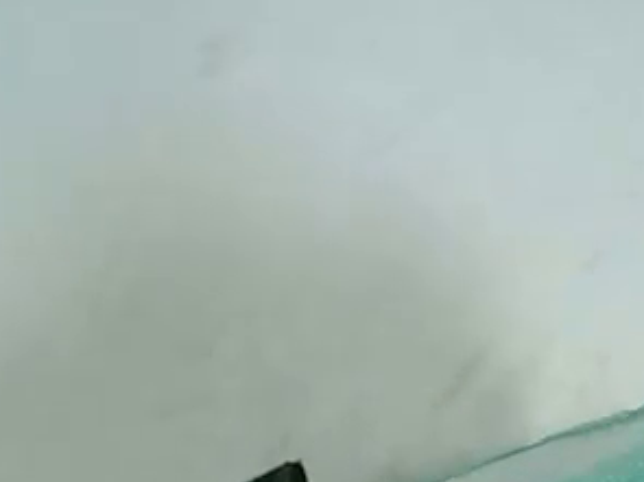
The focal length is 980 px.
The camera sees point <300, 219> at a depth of 40.3 centimeters.
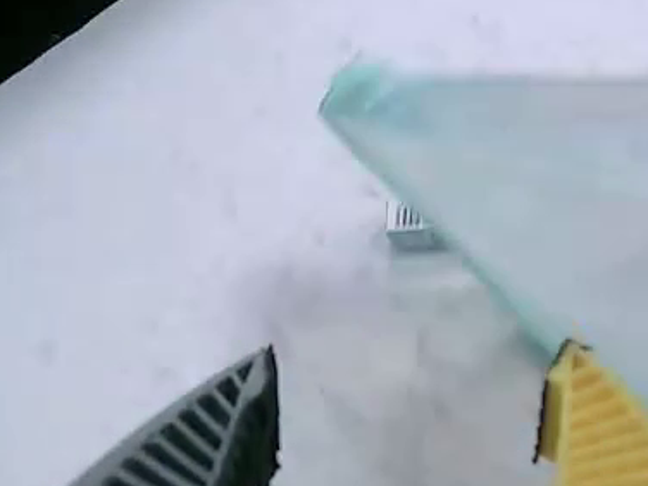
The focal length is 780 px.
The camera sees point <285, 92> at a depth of 38.6 centimeters.
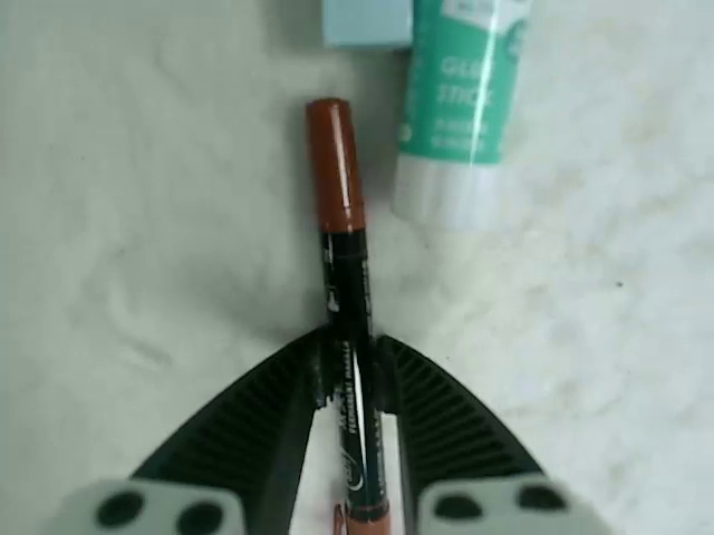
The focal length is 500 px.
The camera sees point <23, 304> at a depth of 13.3 centimeters.
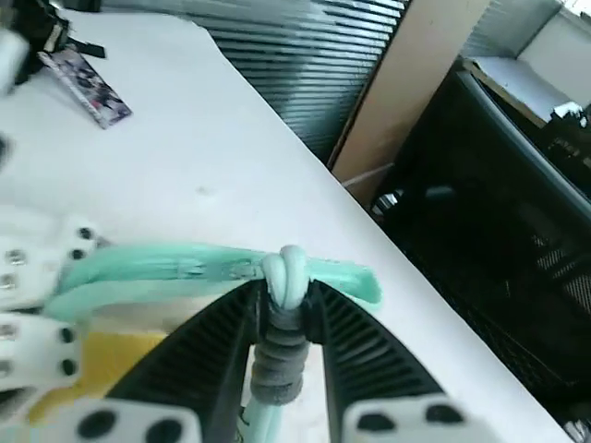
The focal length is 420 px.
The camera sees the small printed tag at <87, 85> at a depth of 46.9 centimeters.
